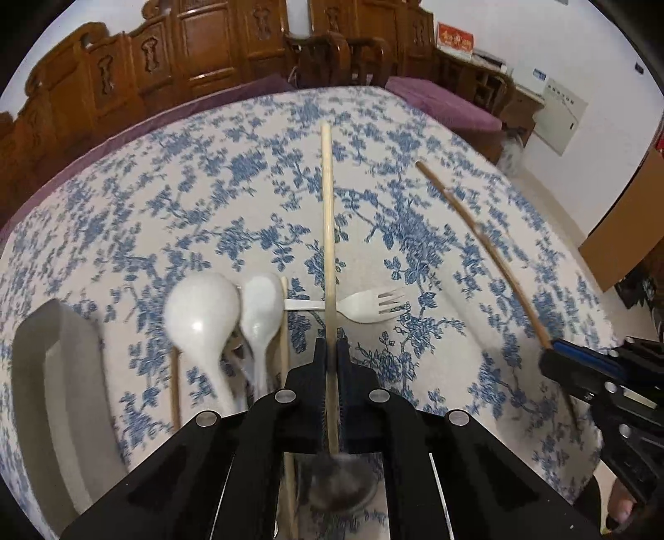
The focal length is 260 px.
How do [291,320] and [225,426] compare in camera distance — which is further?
[291,320]

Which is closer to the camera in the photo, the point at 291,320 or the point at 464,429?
the point at 464,429

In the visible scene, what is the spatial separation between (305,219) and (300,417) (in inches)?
7.56

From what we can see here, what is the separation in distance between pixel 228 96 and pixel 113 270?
87.5 centimetres

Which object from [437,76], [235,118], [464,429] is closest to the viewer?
[464,429]

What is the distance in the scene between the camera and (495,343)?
17.9 cm

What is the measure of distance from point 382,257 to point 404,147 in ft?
0.699

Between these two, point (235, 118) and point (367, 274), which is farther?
point (235, 118)

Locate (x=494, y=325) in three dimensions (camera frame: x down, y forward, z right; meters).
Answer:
(0.038, 0.188, 0.141)

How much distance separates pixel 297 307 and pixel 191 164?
0.875ft

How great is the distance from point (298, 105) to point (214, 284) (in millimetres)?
410

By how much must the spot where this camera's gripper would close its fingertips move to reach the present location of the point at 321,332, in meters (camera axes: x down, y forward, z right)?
(0.001, 0.050, -0.007)

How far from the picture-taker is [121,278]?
191 mm

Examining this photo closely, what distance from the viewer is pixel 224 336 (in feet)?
0.462

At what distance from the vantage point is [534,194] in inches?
45.61

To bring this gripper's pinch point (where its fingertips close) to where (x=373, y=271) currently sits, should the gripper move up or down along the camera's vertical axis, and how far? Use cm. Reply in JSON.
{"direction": "up", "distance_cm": 4.4}

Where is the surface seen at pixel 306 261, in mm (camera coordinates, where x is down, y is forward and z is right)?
(-17, 211, -21)

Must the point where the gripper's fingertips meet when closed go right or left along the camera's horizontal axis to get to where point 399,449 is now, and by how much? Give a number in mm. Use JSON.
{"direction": "right", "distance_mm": 18}

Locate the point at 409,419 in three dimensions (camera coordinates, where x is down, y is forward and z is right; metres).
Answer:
(0.042, 0.068, 0.024)

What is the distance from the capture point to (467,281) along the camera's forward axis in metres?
0.210

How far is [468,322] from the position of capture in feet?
0.620

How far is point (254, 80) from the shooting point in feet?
2.620

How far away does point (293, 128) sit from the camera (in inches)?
13.25

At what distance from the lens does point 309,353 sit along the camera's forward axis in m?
0.172

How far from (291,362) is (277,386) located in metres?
0.020

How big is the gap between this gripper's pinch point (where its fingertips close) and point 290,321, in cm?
6.1

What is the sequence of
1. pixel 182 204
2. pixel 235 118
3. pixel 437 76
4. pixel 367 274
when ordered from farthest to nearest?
pixel 437 76
pixel 235 118
pixel 182 204
pixel 367 274
